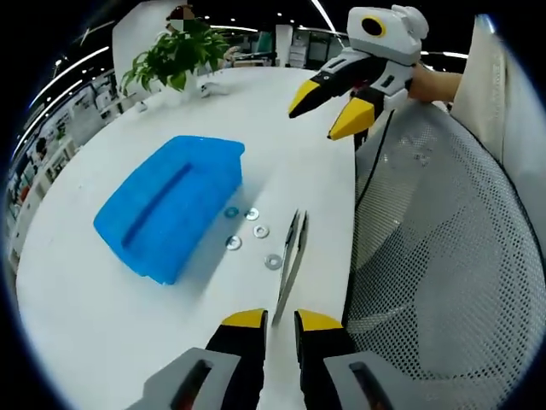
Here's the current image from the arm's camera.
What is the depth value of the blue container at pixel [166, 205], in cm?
19.4 cm or so.
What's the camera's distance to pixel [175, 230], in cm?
Depth: 12.7 cm.
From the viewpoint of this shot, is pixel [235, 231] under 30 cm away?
Yes.
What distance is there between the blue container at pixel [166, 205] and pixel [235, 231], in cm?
roughly 10.4 cm
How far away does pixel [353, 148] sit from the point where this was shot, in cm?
Around 30.0 cm.
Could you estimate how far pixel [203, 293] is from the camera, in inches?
The depth is 5.6 in.
